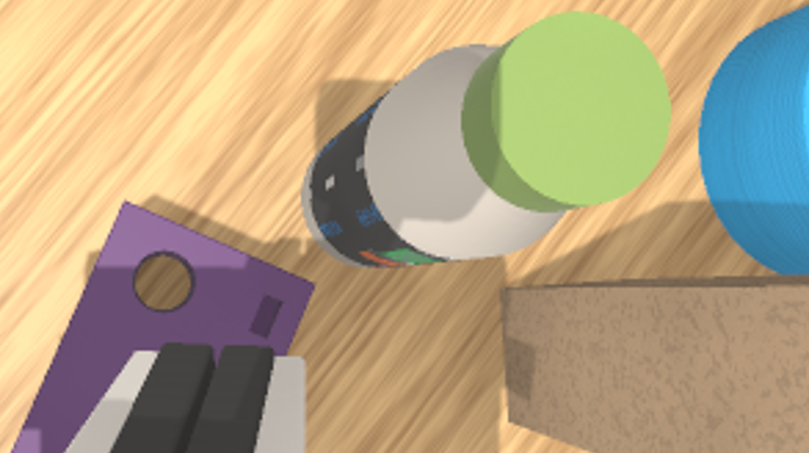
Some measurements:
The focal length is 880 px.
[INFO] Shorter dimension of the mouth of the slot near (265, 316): 0.5 cm
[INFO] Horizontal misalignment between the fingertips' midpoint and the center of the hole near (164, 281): 2.0 cm
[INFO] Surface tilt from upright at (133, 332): 90 degrees
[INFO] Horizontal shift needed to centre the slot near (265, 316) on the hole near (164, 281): 2.7 cm
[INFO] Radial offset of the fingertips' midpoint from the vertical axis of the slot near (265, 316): 2.2 cm
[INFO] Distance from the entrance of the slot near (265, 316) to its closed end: 0.7 cm
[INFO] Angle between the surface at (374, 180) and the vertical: 1 degree
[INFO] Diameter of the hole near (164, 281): 1.6 cm
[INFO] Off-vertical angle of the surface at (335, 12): 90 degrees
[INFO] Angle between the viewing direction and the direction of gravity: 17 degrees
